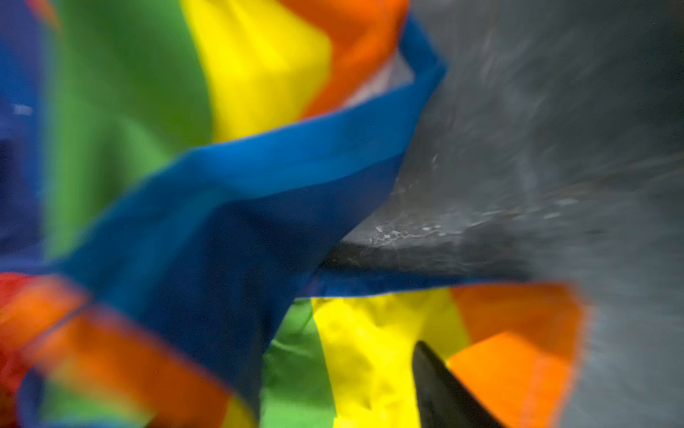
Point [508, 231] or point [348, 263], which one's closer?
The closer one is point [508, 231].

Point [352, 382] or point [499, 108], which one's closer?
The closer one is point [499, 108].

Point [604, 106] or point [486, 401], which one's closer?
The closer one is point [604, 106].

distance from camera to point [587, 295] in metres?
I'd estimate 0.109 meters.

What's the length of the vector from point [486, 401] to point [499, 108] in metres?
Somewhere around 0.131 meters.

